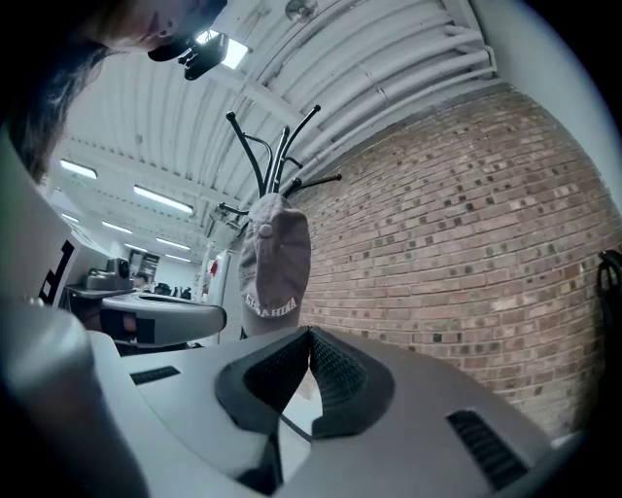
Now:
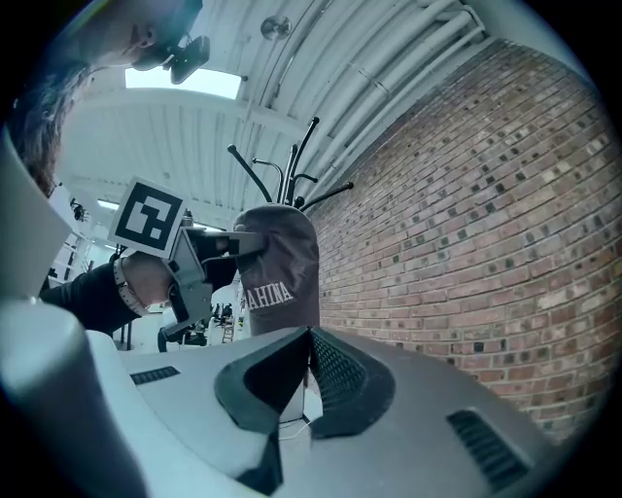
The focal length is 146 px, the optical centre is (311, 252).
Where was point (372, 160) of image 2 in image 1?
[356, 160]
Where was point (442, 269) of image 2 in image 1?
[408, 268]
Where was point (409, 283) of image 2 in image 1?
[376, 277]
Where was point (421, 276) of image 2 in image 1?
[388, 272]
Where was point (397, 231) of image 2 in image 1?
[370, 229]
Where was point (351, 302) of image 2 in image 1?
[319, 292]
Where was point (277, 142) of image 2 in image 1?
[264, 121]
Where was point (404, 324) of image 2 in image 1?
[370, 314]
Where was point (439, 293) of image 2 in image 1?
[403, 288]
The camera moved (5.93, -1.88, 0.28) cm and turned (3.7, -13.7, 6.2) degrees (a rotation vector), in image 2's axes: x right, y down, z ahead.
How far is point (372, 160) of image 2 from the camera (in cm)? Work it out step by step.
Match in image 1: (356, 160)
Lens distortion: too large to triangulate
Depth by eye: about 106.2 cm
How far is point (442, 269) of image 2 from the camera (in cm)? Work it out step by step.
Match in image 1: (408, 268)
Lens distortion: too large to triangulate
Depth by eye: about 52.3 cm
